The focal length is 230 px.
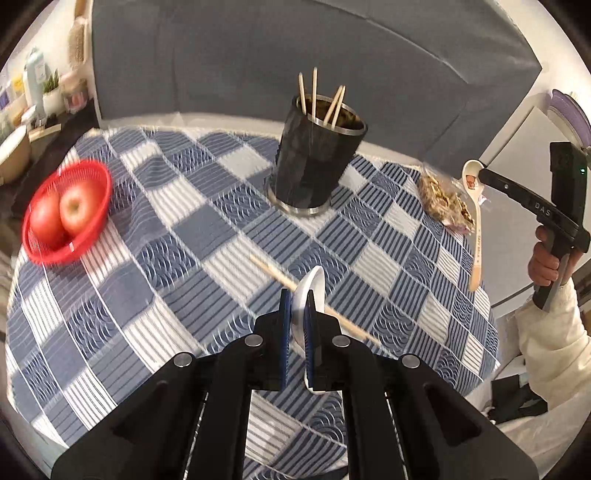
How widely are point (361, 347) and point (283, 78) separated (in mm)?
494

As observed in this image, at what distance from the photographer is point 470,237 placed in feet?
1.672

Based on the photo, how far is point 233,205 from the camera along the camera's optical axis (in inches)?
13.15

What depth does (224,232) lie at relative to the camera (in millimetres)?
306

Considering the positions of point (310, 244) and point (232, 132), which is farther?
point (232, 132)

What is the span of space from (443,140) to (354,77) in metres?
0.352

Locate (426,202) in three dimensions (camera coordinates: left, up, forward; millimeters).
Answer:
(-319, 91, 481)

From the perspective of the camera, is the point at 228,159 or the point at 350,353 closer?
the point at 350,353

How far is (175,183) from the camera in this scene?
325mm

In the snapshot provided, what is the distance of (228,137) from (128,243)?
11.28 inches

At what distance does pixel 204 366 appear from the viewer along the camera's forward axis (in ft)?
0.226

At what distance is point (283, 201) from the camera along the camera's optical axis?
0.347 meters

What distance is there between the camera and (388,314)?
1.021 ft

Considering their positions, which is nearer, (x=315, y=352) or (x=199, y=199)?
(x=315, y=352)

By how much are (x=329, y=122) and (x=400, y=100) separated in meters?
0.294

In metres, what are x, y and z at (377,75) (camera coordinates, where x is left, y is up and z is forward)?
(-0.182, 0.363, 0.380)

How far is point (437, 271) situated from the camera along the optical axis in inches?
15.39

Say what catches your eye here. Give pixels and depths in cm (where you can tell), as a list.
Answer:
- red basket [85, 177]
- black cylindrical utensil holder [314, 163]: 27.5 cm
- white ceramic spoon [299, 308]
- grey backdrop [296, 55]: 34.4 cm
